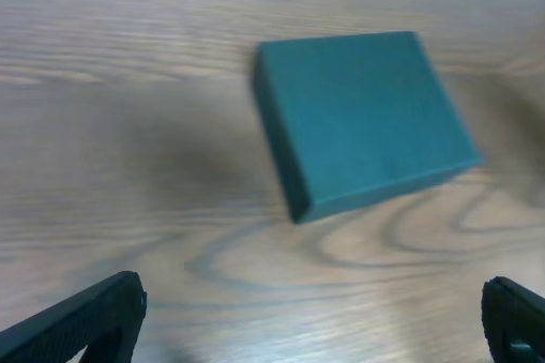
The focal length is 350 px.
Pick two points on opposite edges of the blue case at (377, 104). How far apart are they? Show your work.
Physical size ≈ 20.5 cm
Endpoints: (268, 138), (440, 86)
Size in the image = √((440 − 268)² + (138 − 86)²) = 180 px
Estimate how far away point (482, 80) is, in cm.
55.3
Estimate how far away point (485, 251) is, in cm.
43.3
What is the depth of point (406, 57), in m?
0.41
